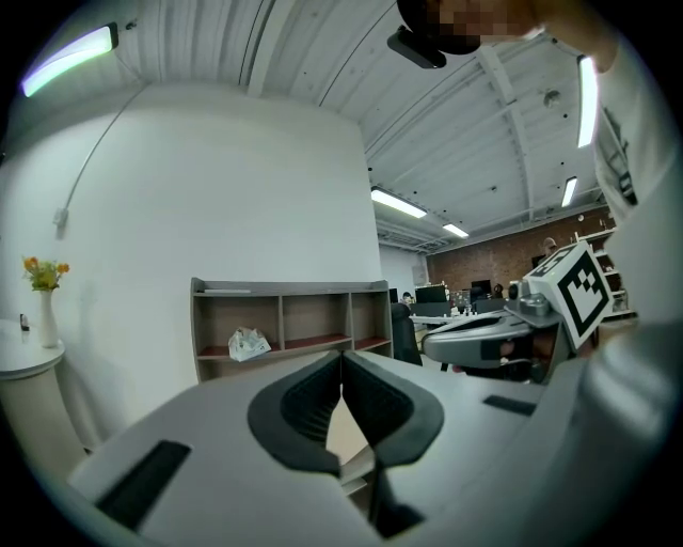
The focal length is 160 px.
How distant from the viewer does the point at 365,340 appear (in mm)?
833

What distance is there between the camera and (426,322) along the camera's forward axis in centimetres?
251.2

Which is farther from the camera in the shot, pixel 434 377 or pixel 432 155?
pixel 432 155

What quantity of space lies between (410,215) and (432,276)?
261.5 centimetres

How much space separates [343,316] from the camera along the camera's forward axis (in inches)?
30.20

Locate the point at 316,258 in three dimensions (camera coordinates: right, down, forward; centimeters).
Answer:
(-12.6, -7.3, 82.4)

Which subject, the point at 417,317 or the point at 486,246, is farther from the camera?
the point at 486,246

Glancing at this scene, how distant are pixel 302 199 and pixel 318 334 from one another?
0.726m

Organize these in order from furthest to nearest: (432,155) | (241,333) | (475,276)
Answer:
(475,276), (432,155), (241,333)

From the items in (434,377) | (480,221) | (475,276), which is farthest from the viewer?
(475,276)

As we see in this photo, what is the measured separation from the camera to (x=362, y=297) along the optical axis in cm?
90.6

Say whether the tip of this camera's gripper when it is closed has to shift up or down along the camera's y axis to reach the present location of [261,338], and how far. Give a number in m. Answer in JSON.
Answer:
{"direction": "down", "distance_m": 0.190}

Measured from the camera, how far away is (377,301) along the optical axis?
91.5 centimetres

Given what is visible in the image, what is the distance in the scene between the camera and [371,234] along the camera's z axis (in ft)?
3.444

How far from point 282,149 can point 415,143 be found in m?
1.599

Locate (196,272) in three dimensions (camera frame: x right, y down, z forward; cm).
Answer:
(-59.7, 0.4, 53.8)

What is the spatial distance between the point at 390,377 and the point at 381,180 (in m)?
2.610

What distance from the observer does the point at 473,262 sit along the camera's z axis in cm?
392.6

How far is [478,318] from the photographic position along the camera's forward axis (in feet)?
0.508

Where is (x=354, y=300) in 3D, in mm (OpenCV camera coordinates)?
(78, 159, 878)

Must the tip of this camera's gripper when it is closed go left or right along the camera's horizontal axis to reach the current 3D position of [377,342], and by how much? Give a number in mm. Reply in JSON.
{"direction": "right", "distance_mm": 181}

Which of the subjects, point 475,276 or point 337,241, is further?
point 475,276

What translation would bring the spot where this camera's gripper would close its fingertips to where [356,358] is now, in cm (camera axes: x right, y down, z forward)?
(0.2, 0.2, -1.5)

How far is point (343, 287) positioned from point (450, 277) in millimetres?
4937

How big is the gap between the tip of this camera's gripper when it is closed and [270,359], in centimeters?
68.5

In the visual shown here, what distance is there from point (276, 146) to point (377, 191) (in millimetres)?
1291

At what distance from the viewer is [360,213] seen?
1.032 m
